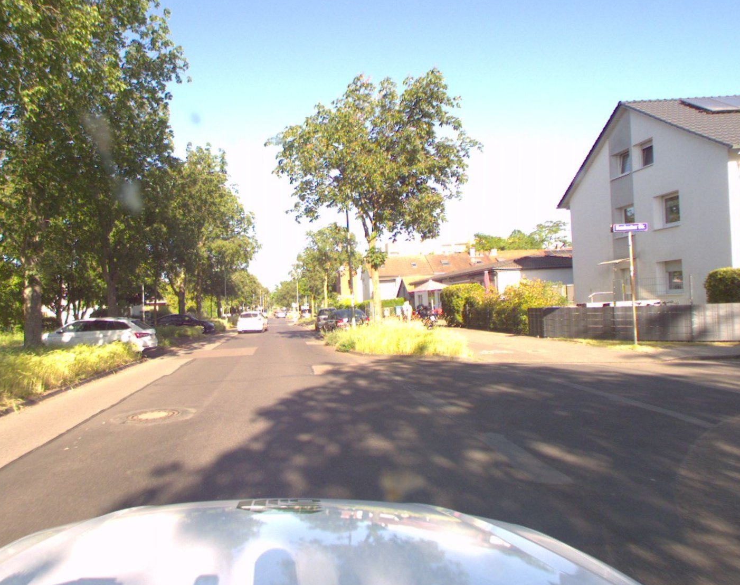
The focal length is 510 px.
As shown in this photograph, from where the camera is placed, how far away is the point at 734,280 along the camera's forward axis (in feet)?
63.5

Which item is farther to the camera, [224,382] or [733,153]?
[733,153]

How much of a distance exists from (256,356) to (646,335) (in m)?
11.6

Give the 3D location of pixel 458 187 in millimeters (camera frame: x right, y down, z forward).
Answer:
(3155, -3965, 20816)

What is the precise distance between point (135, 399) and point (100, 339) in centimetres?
949

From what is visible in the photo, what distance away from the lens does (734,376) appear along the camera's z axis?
10335mm

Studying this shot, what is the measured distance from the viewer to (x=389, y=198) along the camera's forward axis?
18459 mm

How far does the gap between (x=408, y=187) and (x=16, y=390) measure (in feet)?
42.2

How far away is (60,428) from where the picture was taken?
6.29 m

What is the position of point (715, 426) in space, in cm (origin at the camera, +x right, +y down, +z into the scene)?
(378, 151, 664)

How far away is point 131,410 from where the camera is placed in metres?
7.45

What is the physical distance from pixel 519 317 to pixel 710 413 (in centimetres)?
1425

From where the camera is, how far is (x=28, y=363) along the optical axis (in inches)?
342

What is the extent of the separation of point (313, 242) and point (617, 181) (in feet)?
68.5

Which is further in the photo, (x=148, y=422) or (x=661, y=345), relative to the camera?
(x=661, y=345)

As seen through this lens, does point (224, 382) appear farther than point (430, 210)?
No

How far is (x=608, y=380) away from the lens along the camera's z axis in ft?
32.6

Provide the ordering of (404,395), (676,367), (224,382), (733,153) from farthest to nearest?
(733,153) > (676,367) > (224,382) > (404,395)

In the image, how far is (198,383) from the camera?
33.1 feet

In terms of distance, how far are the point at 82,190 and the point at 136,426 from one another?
12.3m

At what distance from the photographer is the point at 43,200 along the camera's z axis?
1475cm

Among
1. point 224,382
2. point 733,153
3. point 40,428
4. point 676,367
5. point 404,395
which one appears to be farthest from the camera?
point 733,153

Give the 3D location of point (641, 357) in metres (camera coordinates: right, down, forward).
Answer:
(6.32, 1.56, 13.87)
